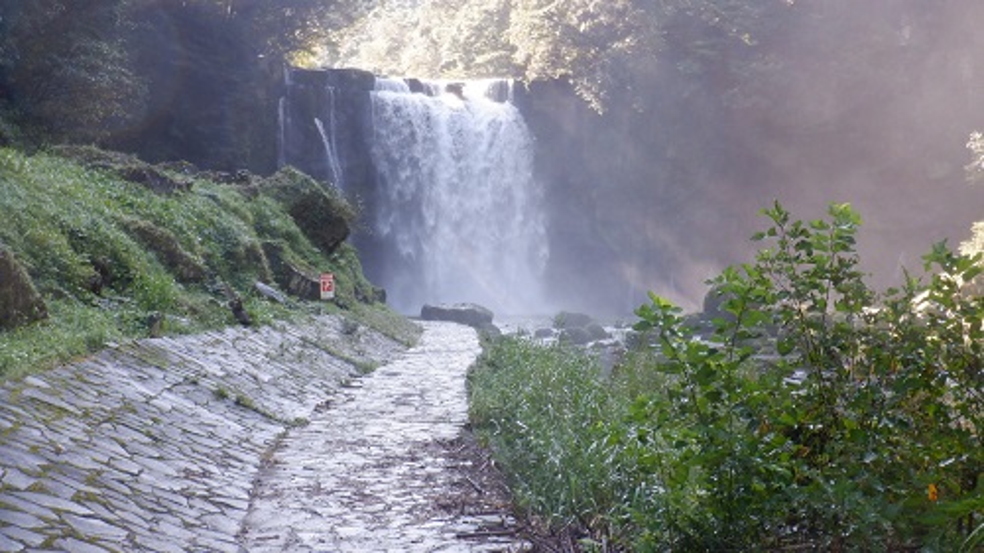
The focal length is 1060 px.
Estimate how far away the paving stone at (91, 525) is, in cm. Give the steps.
Opposite edges: (62, 516), (126, 535)
Physical size ≈ 32.9 cm
Size in the image = sqrt((126 - 62)^2 + (535 - 516)^2) = 67 px
Depth = focal length * physical size / size in the image = 1060 * 32.9 / 67 = 520.5 cm
